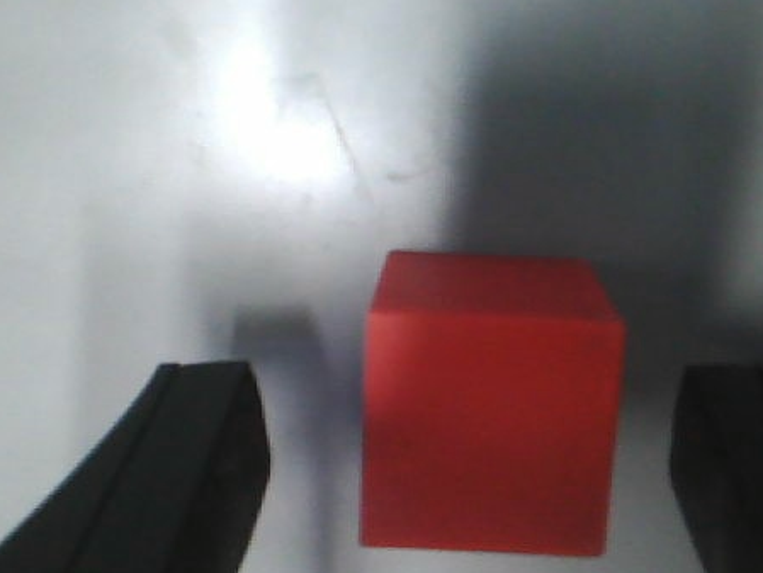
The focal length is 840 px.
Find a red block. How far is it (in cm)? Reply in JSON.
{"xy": [491, 351], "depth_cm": 12.1}
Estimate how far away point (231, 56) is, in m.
0.150
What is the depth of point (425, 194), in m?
0.154
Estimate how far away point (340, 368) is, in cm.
16.0
